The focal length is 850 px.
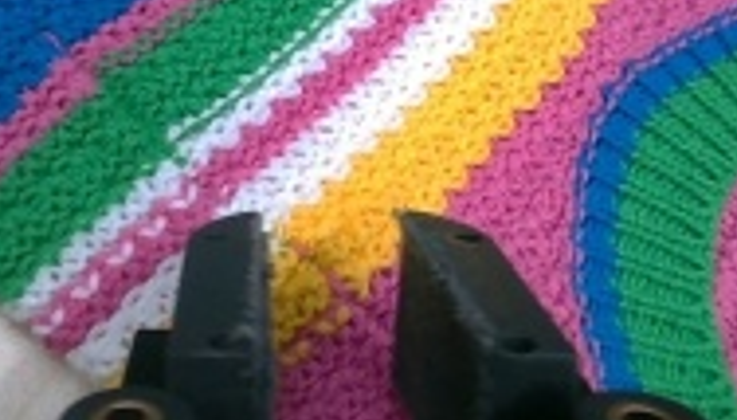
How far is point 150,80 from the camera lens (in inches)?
4.77

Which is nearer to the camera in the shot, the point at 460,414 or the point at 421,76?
the point at 460,414

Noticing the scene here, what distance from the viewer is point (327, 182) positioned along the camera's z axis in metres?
0.12

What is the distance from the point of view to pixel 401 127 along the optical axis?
130 mm

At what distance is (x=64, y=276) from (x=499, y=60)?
0.07 meters

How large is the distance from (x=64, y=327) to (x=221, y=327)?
0.141ft

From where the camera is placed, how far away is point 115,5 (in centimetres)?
12.4

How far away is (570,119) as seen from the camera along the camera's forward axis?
13.9 centimetres

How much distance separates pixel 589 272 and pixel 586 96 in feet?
0.10

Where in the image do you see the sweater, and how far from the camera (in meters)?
[448, 56], 0.137 meters

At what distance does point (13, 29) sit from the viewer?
11.8 centimetres

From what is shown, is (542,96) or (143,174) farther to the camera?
(542,96)

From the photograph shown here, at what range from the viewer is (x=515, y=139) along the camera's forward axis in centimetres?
13.5

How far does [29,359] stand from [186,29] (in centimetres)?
5.3

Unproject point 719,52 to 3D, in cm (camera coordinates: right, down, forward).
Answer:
(5.8, -2.6, 15.3)

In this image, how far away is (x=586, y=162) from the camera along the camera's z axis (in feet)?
0.45

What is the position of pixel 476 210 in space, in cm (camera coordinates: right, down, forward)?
(1.5, 0.0, 12.6)

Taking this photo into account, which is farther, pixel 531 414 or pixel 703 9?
pixel 703 9
